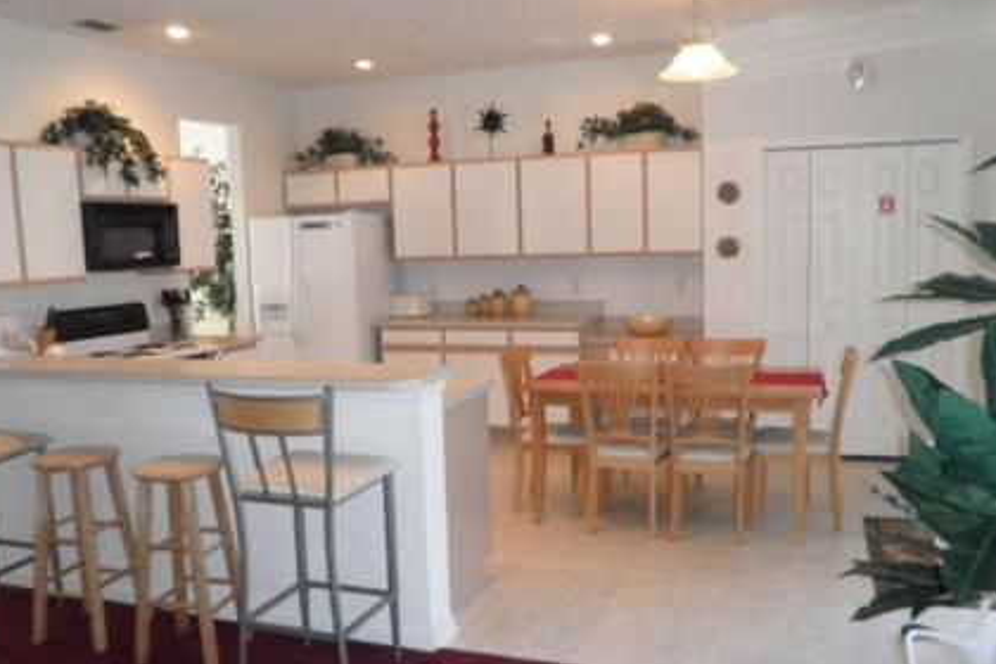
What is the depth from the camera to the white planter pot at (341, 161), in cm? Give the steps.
Opposite edges: (323, 163), (360, 160)
Physical size across the line of sight ≈ 27.7 cm
Size in pixels = sqrt((360 - 323)^2 + (163 - 160)^2) = 37 px
Focal length ≈ 990 px
Depth = focal length * physical size / size in pixels = 990 * 27.7 / 37 = 741.2 cm
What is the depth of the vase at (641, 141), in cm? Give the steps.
Opposite edges: (622, 143), (666, 139)
Physical size across the line of sight ≈ 29.9 cm
Size in pixels = sqrt((666 - 622)^2 + (143 - 139)^2) = 44 px
Depth = focal length * physical size / size in pixels = 990 * 29.9 / 44 = 672.8 cm
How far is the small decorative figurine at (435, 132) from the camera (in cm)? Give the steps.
Opposite edges: (433, 108), (435, 163)
Physical size across the line of sight ≈ 40.6 cm
Size in pixels = sqrt((435 - 433)^2 + (163 - 108)^2) = 55 px
Depth = focal length * physical size / size in pixels = 990 * 40.6 / 55 = 730.8 cm
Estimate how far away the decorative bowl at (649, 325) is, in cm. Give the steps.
Opposite edges: (626, 325), (672, 325)
Physical size across the line of sight ≈ 30.4 cm
Size in pixels = 672 - 626 = 46 px
Depth = focal length * physical size / size in pixels = 990 * 30.4 / 46 = 654.3 cm
